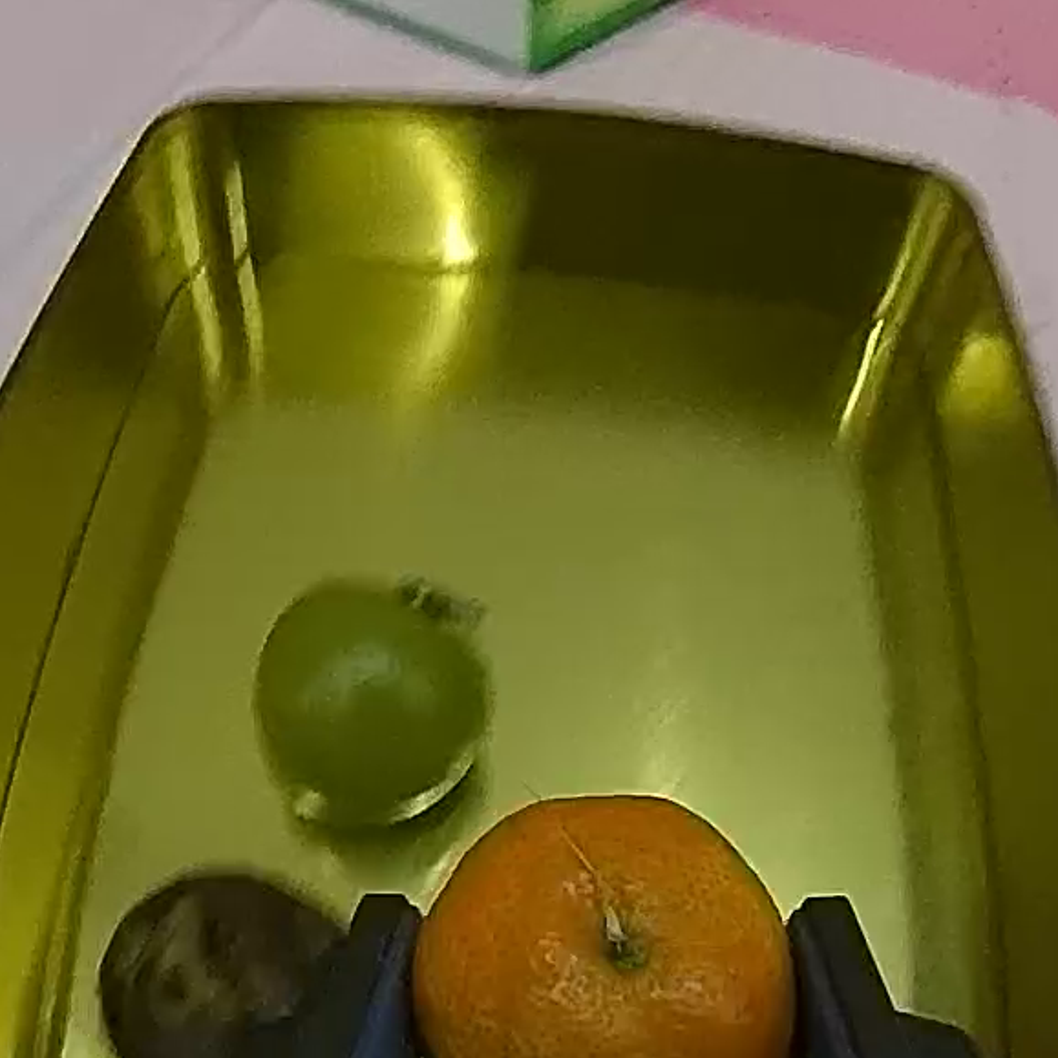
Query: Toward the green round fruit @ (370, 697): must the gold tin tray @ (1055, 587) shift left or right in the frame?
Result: left
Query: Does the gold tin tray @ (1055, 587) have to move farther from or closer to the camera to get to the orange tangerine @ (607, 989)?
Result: closer
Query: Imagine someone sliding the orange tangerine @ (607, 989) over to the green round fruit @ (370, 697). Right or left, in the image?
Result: left
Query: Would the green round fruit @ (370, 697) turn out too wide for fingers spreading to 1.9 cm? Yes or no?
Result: yes
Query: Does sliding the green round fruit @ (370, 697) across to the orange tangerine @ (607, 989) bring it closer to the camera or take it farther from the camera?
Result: closer
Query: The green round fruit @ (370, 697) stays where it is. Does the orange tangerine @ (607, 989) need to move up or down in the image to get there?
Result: up
